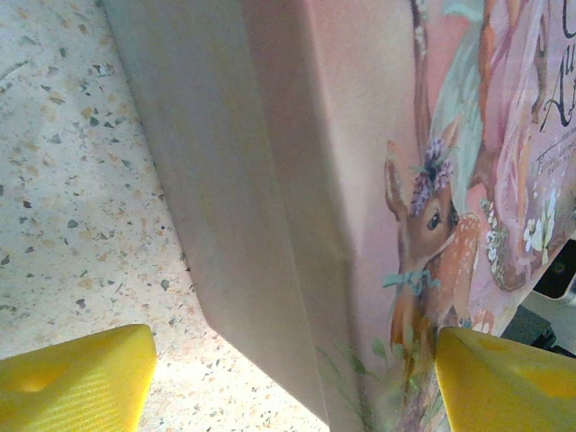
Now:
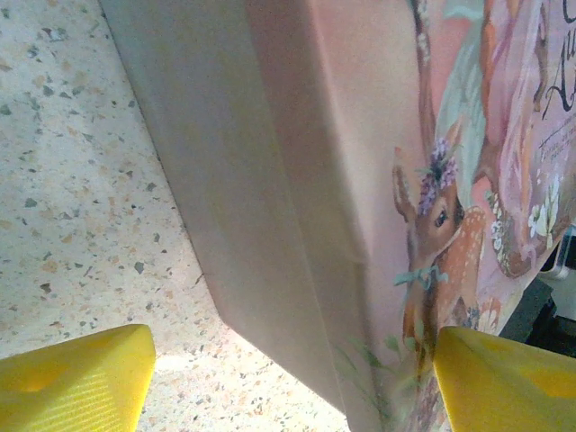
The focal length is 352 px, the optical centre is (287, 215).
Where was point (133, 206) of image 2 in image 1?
[131, 215]
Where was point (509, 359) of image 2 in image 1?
on the gripper
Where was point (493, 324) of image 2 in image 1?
hidden
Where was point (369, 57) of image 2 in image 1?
moved
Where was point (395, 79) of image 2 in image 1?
moved
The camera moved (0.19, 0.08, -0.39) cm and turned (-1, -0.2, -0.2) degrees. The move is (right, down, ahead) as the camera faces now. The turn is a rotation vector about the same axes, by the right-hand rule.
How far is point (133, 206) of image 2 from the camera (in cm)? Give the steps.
In image 1: (131, 215)
Lens distortion: small
Corrected for the turn = (131, 215) rotated by (1, 0.2, 0.2) degrees = (132, 208)
Disparity in y = 208 - 206 = 2 px, too small to triangulate
Depth by eye ≈ 11.9 cm
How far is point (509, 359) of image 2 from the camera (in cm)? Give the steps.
In image 1: it moves with the camera, so can't triangulate
Depth by eye ≈ 7.0 cm
